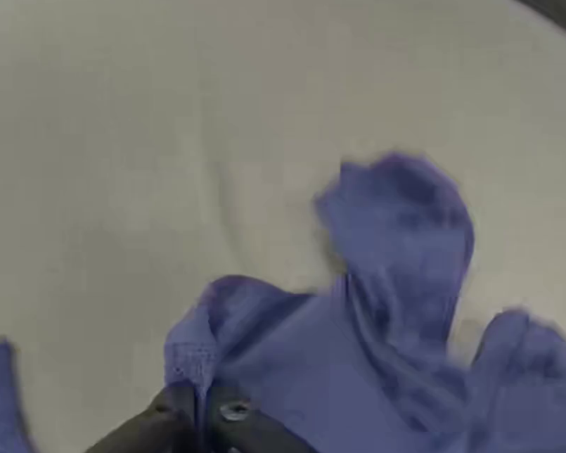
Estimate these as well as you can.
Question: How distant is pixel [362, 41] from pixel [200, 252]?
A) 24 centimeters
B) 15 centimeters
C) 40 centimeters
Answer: C

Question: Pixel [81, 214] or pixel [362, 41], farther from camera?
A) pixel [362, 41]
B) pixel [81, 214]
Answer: A

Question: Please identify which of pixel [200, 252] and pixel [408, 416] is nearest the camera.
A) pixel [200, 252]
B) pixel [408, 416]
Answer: B

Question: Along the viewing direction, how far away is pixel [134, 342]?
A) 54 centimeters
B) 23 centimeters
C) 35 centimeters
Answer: B

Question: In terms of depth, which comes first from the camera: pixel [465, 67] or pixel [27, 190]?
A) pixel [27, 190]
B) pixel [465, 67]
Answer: A

